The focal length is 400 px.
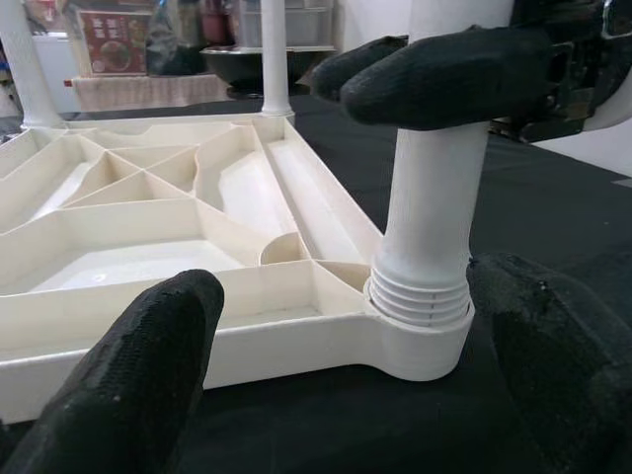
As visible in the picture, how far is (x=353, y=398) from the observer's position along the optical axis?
0.182 metres

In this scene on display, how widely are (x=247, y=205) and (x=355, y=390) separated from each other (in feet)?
0.713

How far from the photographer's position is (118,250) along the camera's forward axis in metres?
0.306

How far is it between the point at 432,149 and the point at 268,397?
5.07 inches

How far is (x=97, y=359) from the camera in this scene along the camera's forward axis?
6.3cm

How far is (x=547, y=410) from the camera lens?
70 millimetres

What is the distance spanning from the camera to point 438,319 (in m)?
0.185

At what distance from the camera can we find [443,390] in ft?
0.608

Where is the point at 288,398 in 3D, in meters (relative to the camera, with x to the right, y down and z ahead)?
(-0.013, 0.073, 0.182)

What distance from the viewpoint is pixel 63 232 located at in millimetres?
292

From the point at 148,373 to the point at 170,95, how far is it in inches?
53.32

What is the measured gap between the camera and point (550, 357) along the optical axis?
0.069 m

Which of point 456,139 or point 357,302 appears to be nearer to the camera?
point 456,139

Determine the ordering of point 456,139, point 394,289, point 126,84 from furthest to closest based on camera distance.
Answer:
point 126,84, point 394,289, point 456,139

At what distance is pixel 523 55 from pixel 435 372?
139 millimetres

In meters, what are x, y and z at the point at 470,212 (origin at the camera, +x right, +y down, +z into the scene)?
(0.065, -0.011, 0.170)

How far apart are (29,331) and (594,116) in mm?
264

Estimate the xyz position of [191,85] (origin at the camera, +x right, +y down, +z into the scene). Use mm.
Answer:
(-401, -481, 1260)

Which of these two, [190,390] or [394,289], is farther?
[394,289]

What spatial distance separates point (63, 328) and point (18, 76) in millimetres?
443

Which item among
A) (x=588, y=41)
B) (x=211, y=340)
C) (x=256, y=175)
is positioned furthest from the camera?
(x=256, y=175)

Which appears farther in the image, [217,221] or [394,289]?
[217,221]

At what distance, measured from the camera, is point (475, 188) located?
166mm
